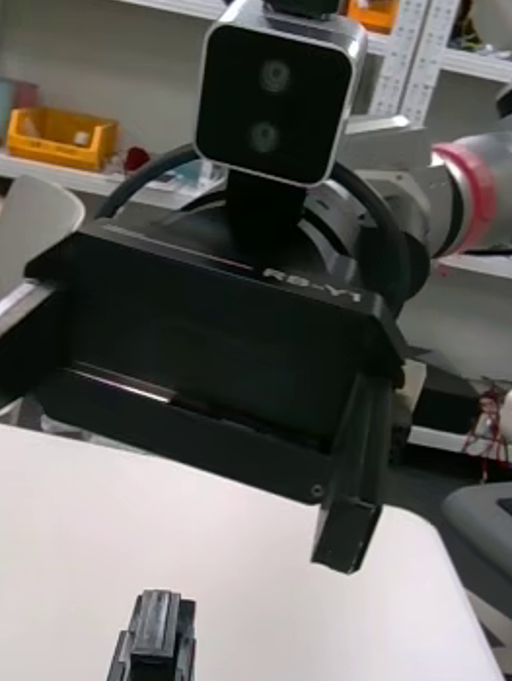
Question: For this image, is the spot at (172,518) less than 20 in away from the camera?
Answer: No

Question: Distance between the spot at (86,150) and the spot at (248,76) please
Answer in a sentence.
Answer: The spot at (86,150) and the spot at (248,76) sit about 93.1 in from each other.

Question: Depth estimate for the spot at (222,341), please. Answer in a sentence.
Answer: Relative to the camera, the spot at (222,341) sits at a depth of 8.8 in.

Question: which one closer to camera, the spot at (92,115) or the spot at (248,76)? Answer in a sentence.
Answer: From the camera's viewpoint, the closer of the spot at (92,115) and the spot at (248,76) is the spot at (248,76).

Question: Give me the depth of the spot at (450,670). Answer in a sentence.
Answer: The spot at (450,670) appears at a camera distance of 28.7 in.

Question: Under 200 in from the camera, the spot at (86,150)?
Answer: Yes

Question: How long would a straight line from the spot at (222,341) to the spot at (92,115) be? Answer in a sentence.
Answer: The distance from the spot at (222,341) to the spot at (92,115) is 106.7 in.

